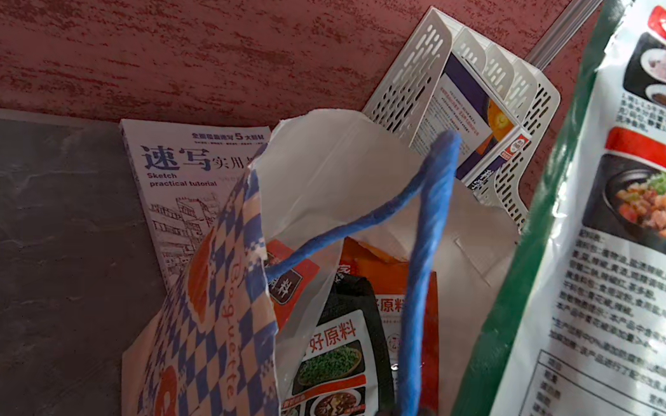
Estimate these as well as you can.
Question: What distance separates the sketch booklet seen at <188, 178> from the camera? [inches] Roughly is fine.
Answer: In camera coordinates, the sketch booklet seen at <188, 178> has a depth of 21 inches.

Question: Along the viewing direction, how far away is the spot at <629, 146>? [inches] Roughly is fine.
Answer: From where the picture was taken, the spot at <629, 146> is about 5 inches away.

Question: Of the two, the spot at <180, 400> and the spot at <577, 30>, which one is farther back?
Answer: In this photo, of the spot at <180, 400> and the spot at <577, 30>, the more distant one is the spot at <577, 30>.

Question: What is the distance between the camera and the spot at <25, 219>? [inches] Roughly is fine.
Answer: In camera coordinates, the spot at <25, 219> has a depth of 17 inches.

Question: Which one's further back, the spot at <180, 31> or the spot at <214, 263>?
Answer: Of the spot at <180, 31> and the spot at <214, 263>, the more distant from the viewpoint is the spot at <180, 31>.

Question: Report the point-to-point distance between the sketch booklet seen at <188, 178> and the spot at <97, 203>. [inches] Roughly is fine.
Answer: The segment joining the sketch booklet seen at <188, 178> and the spot at <97, 203> has a length of 4 inches.

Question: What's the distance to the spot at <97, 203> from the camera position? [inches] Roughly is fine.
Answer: The distance from the camera to the spot at <97, 203> is 19 inches.

